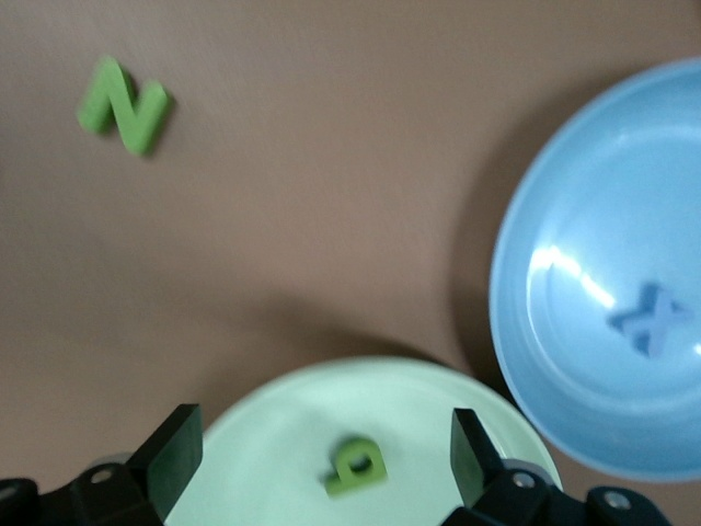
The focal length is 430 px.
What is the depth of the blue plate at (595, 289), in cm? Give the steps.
Actual size ≈ 17.0 cm
Edges: (595, 100), (595, 467)
Size in the image = 467 - 100 = 367 px
Depth = focal length × actual size / size in the image = 430 × 17.0 / 367 = 19.9 cm
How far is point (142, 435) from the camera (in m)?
0.21
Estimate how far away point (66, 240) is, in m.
0.20
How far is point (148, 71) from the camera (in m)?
0.19
